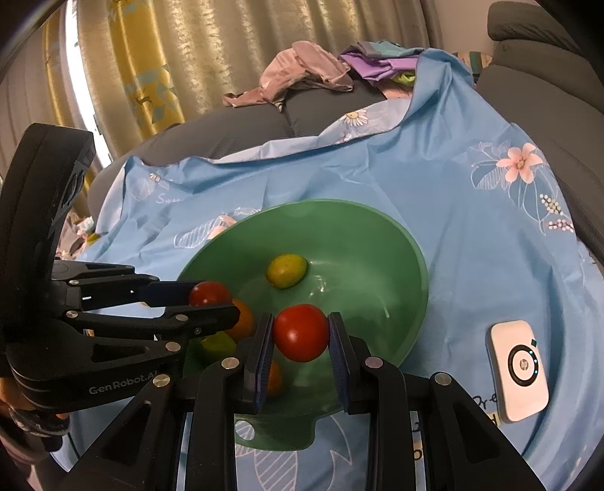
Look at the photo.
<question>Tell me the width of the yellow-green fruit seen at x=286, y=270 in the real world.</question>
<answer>roughly 4.4 cm</answer>
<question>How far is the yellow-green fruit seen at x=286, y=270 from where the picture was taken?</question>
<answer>roughly 24.2 cm</answer>
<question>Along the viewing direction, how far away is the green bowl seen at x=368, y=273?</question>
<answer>roughly 22.3 cm</answer>
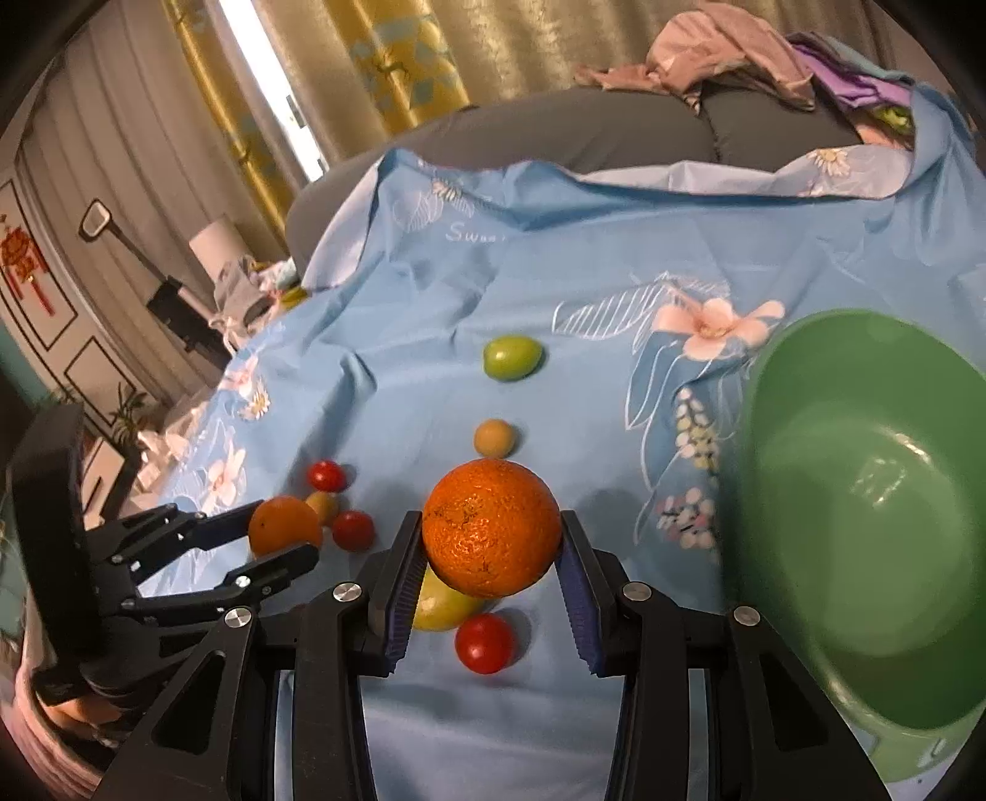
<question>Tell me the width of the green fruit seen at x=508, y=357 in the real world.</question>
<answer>roughly 4.3 cm</answer>
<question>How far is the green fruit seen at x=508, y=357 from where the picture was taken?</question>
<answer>roughly 27.3 cm</answer>
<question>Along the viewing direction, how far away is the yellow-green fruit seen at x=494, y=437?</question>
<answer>roughly 23.5 cm</answer>
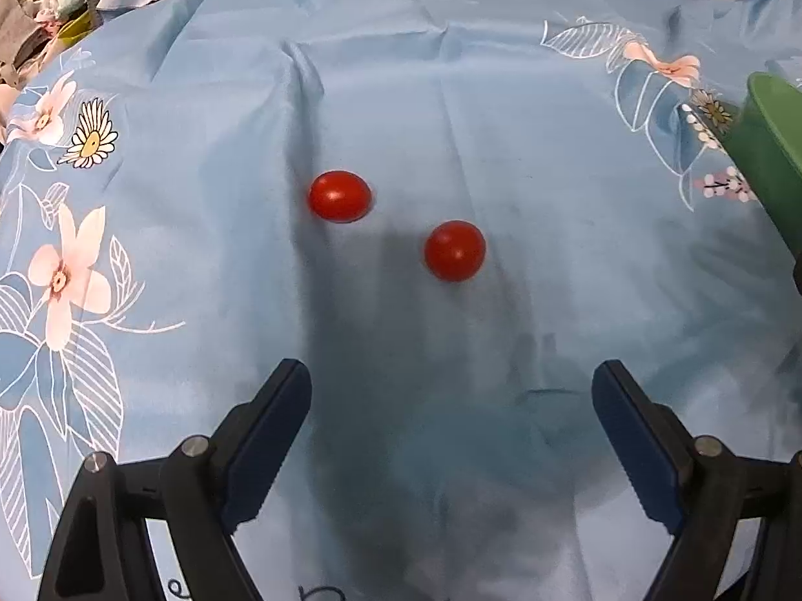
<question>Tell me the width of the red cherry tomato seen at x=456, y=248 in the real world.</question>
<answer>roughly 2.7 cm</answer>
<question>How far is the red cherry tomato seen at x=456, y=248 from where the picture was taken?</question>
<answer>roughly 17.2 cm</answer>
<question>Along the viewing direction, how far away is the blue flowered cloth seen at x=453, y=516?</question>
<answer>roughly 12.3 cm</answer>
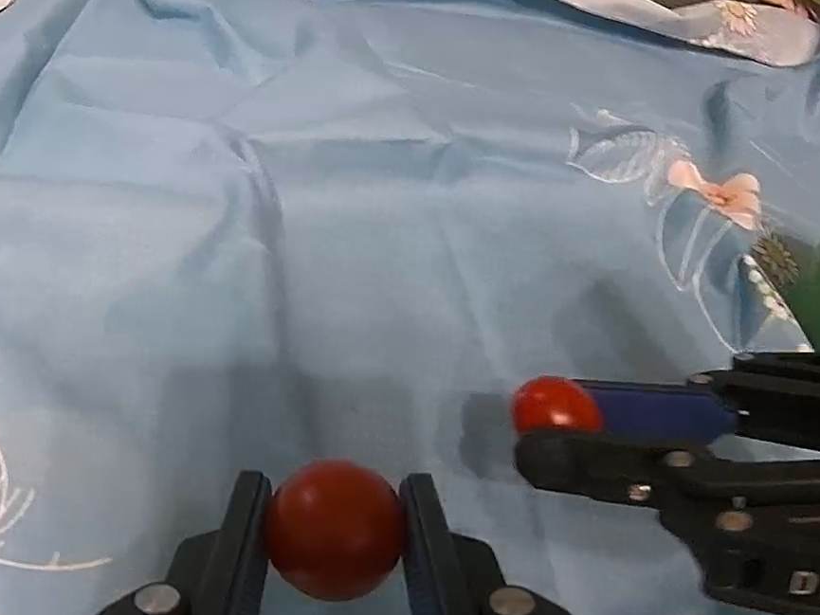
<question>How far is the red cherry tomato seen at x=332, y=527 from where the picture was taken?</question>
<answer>roughly 10.1 cm</answer>
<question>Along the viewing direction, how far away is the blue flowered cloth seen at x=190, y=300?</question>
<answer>roughly 21.3 cm</answer>
